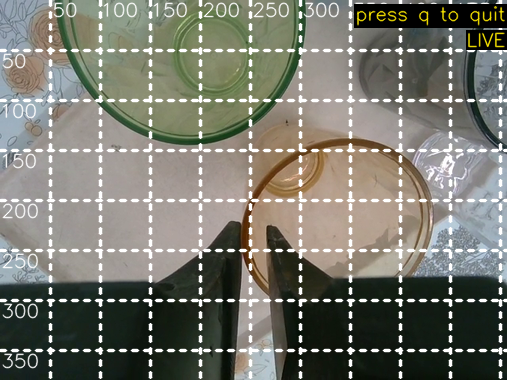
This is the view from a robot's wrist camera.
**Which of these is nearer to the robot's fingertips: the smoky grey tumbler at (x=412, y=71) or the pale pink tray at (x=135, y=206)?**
The smoky grey tumbler

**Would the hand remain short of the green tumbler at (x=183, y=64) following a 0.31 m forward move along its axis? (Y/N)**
N

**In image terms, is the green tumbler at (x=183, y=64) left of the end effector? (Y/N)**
Y

